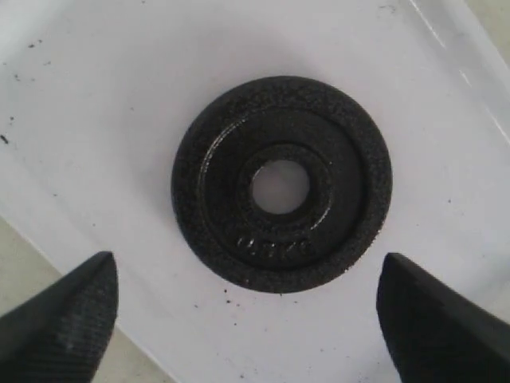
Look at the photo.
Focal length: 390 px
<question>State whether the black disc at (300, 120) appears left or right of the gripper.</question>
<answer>Looks like right.</answer>
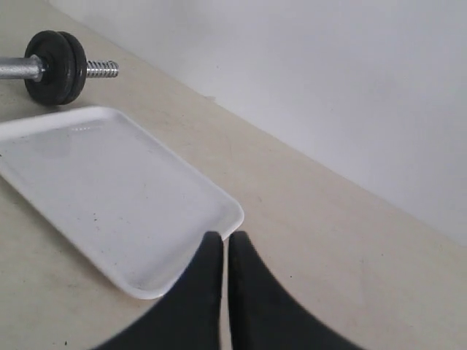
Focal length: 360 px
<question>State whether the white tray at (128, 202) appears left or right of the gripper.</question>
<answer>Looks like left.</answer>
